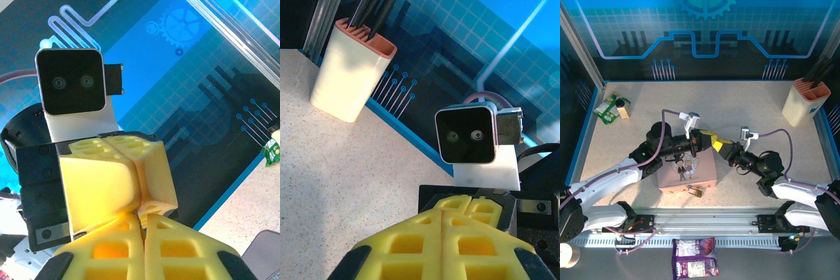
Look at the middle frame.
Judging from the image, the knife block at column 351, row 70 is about 226 mm long.
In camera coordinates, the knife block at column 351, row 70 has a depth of 494 mm.
